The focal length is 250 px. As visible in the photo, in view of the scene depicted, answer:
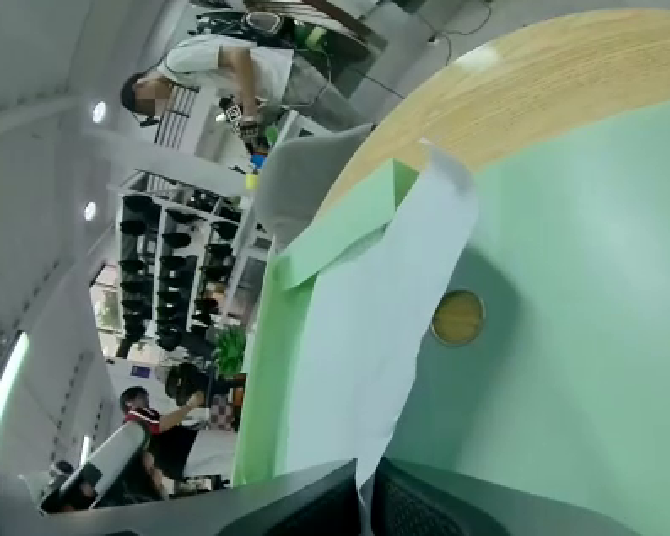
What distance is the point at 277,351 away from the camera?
278 mm

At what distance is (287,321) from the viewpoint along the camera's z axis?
288 mm

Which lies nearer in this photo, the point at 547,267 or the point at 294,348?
the point at 547,267

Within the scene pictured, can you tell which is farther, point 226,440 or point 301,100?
point 226,440

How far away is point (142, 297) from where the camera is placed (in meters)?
2.589

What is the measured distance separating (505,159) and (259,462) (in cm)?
35.0

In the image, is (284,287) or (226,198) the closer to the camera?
(284,287)

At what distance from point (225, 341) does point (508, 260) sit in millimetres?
325

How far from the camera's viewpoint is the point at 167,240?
7.201ft

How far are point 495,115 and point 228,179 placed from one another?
2.792 meters

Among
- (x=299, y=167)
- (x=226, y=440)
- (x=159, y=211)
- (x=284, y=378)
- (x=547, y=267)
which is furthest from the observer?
(x=159, y=211)

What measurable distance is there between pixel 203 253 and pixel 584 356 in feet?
8.807

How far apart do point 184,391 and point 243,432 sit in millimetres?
2796

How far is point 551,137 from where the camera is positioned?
9.7cm

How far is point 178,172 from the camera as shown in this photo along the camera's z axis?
2.383m

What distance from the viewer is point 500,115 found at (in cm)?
13.2

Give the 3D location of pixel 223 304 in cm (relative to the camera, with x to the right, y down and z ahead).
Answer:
(-125.5, 36.6, 281.1)

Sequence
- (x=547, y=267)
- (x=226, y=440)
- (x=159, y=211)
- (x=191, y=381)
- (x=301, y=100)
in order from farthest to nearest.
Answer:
(x=191, y=381)
(x=159, y=211)
(x=226, y=440)
(x=301, y=100)
(x=547, y=267)

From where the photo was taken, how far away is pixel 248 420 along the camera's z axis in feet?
0.823

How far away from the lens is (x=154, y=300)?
254.1cm

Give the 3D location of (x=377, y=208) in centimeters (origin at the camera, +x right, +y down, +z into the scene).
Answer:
(2.3, -3.4, 14.4)

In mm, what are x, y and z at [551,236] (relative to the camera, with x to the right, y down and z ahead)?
(86, -18, 84)

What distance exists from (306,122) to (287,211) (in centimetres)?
61.4
